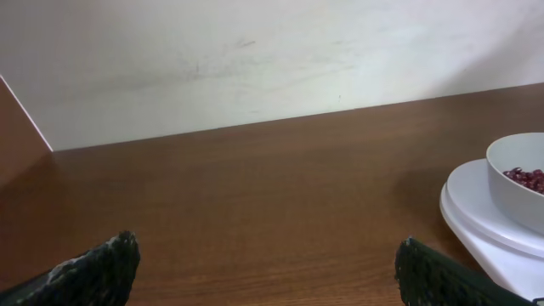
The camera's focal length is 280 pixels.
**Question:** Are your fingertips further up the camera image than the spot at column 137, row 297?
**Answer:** Yes.

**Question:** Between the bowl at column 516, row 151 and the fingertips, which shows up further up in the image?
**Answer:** In the image, the bowl at column 516, row 151 appears further up.

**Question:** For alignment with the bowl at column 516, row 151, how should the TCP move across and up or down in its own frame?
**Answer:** The sideways and vertical offset from the gripper's axis to the bowl at column 516, row 151 is 25.6 cm to the right and 5.2 cm down.

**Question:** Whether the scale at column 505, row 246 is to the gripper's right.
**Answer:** Yes.

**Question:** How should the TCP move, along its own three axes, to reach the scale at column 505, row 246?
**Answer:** The hand-frame displacement from the fingertips to the scale at column 505, row 246 is 20.5 cm to the right, 10.6 cm down and 11.0 cm forward.

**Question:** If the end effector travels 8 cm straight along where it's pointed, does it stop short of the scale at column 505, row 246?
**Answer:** Yes.

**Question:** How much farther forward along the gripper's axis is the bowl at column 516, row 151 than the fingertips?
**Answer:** Estimated 18.8 cm.

